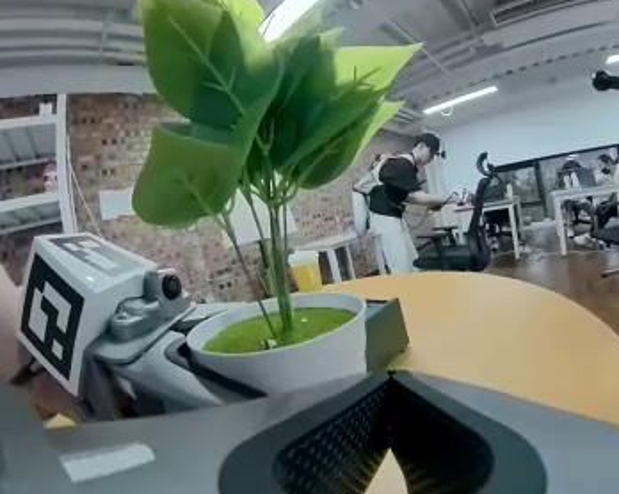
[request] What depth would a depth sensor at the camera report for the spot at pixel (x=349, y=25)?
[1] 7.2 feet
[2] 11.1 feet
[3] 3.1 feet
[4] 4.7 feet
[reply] 1
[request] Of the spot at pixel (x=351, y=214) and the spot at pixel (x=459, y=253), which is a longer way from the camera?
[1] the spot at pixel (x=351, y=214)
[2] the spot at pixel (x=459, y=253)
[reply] 1
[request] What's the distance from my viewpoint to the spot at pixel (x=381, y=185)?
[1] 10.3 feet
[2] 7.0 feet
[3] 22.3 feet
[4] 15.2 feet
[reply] 2
